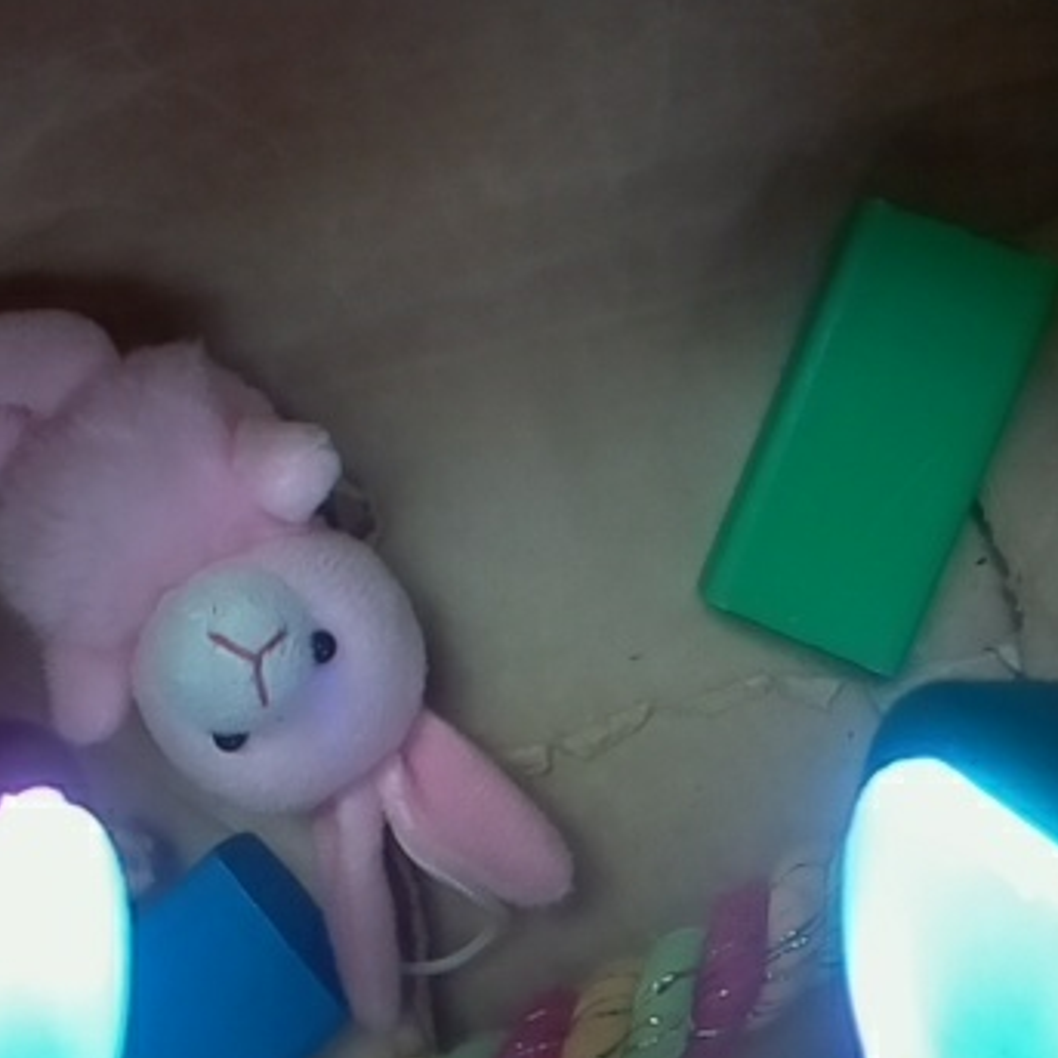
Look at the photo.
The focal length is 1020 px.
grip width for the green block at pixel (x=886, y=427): 0.029 m
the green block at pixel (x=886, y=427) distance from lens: 0.134 m
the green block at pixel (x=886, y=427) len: 0.059 m
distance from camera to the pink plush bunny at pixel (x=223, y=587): 0.117 m
